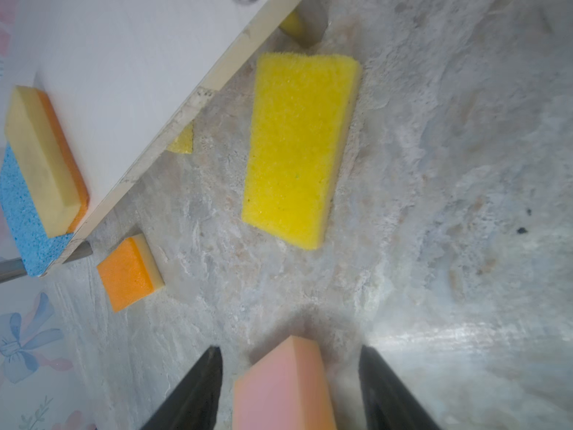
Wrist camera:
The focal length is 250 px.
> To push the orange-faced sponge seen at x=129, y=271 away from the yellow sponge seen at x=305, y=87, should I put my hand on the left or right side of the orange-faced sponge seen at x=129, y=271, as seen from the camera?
Right
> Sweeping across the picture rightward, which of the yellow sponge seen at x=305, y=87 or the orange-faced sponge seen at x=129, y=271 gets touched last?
The yellow sponge
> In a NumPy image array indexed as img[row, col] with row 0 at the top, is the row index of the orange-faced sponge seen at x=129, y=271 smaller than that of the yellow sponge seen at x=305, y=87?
No
